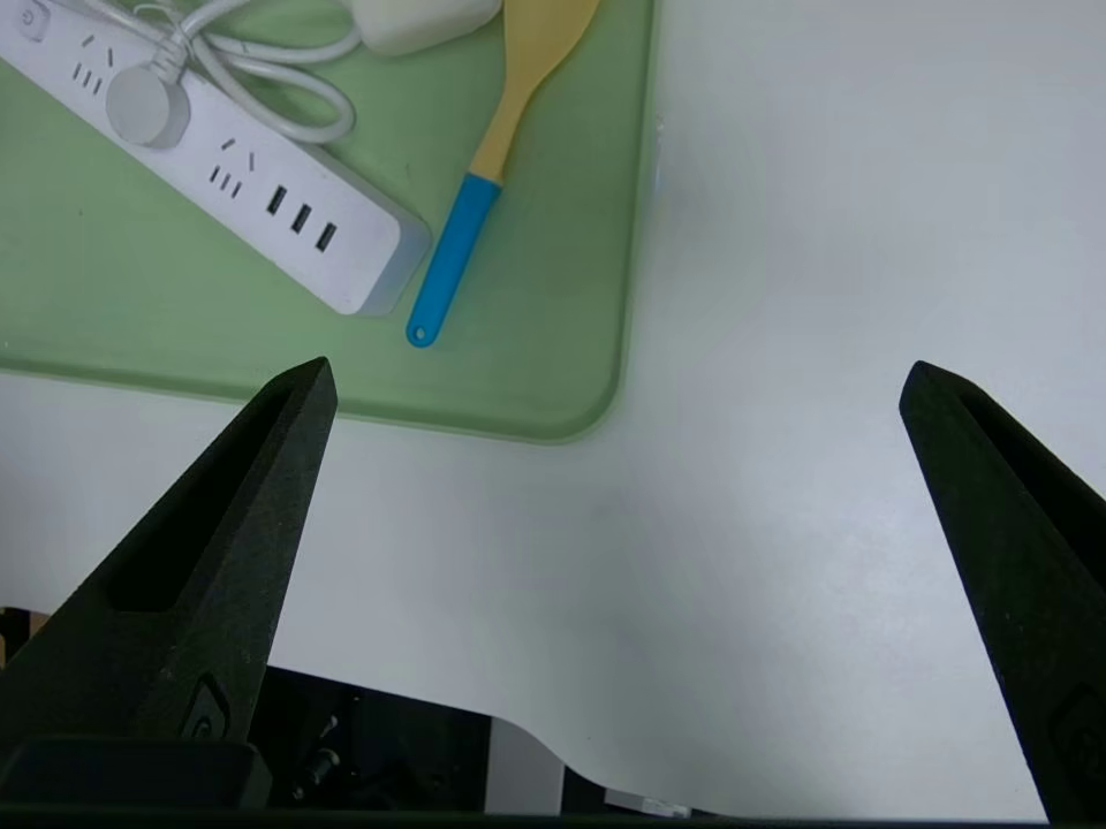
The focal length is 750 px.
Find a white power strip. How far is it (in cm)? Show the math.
Pixel: (342, 240)
Endpoints: (166, 181), (226, 96)
Size in the image = √((226 - 166)² + (181 - 96)²) = 104 px
Real size ≈ 4.7 cm
Depth = focal length × real size / size in the image = 750 × 4.7 / 104 = 33.9 cm
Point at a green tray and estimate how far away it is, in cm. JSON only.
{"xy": [97, 286], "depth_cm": 38.7}
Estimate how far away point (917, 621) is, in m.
0.312
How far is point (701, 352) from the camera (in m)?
0.319
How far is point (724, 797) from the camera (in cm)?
34.4
